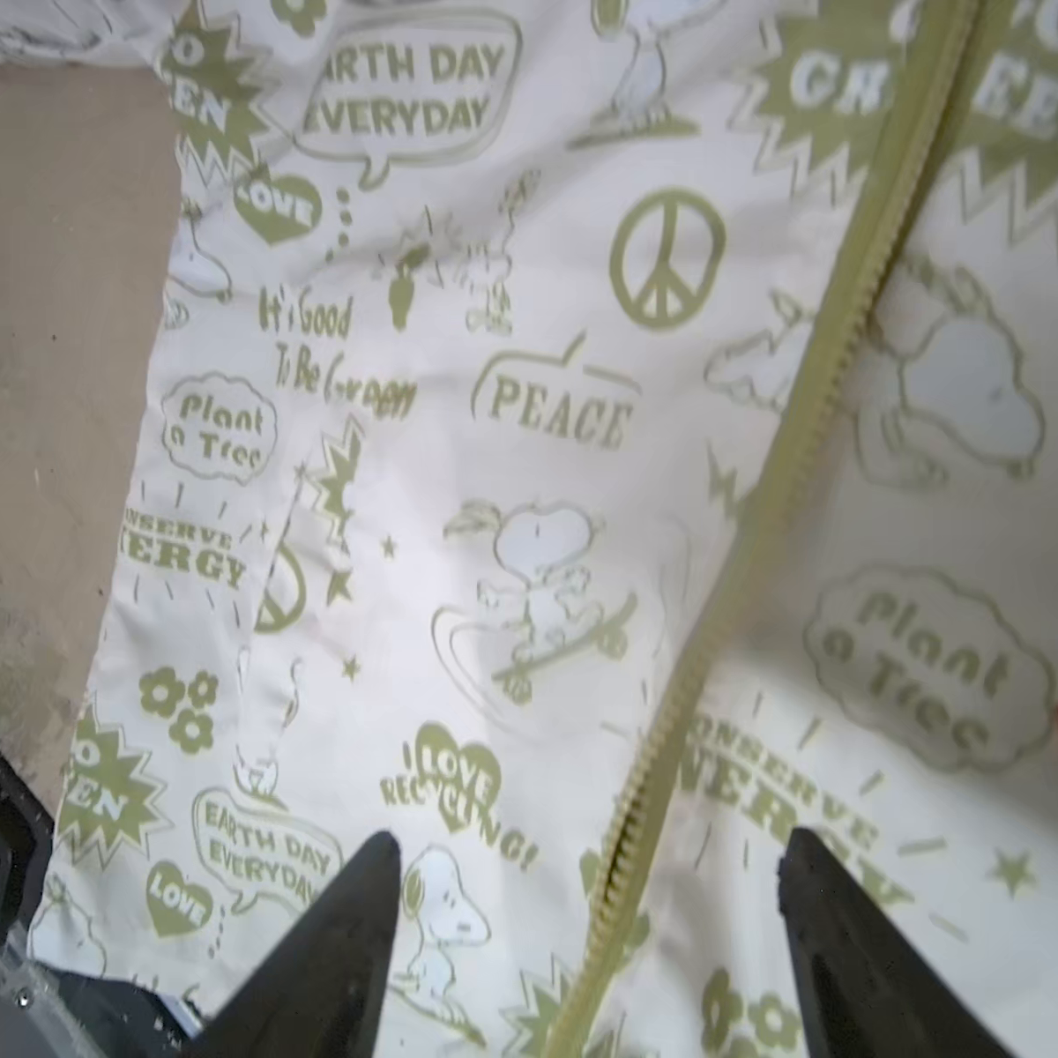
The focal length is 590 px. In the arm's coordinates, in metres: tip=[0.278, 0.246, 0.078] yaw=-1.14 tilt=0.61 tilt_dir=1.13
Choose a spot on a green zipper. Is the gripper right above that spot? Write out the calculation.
Green zipper: pixel (778, 477)
Where the gripper would land: (691, 736)
Gap right in the picture ≈ 0.021 m
Gap up in the picture ≈ 0.062 m
Picture right, in the arm's axes = (cos(yaw), sin(yaw)) = (cos(-1.14), sin(-1.14)) = (0.418, -0.909)
Picture up, in the arm's axes = (-sin(yaw), cos(yaw)) = (0.909, 0.418)
Move = gap right × picture right + gap up × picture up = 0.021 × (0.418, -0.909) + 0.062 × (0.909, 0.418) = (0.065, 0.007) m
Goal = tip + move = (0.278, 0.246) + (0.065, 0.007) = (0.343, 0.253) m
Length of the move = √(0.065² + 0.007²) = 0.065 m
Lined up (within 0.02 m)? 0.065 ≥ 0.02, so no
